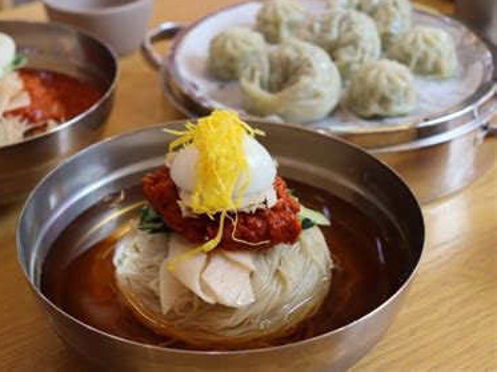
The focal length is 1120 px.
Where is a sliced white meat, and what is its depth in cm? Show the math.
Location: (188, 266)
Opposite edges: (171, 235), (208, 303)
Span in pixels = √((208 − 171)² + (303 − 235)²) = 77 px
Physical span ≈ 4.0 cm
Distance = focal length × physical span / span in pixels = 1120 × 4.0 / 77 = 58.2 cm
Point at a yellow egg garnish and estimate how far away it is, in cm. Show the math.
Location: (217, 166)
Opposite edges: (211, 250), (219, 110)
Span in pixels = √((219 − 211)² + (250 − 110)²) = 140 px
Physical span ≈ 7.1 cm
Distance = focal length × physical span / span in pixels = 1120 × 7.1 / 140 = 56.8 cm
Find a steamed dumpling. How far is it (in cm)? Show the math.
Location: (296, 84)
Opposite edges: (245, 102), (337, 71)
Span in pixels = √((337 − 245)² + (102 − 71)²) = 97 px
Physical span ≈ 6.2 cm
Distance = focal length × physical span / span in pixels = 1120 × 6.2 / 97 = 71.6 cm
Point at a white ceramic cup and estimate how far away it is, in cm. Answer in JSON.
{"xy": [103, 6], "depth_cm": 92.6}
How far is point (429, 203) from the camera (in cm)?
69.7
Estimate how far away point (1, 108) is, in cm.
71.2
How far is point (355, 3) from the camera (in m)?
0.808
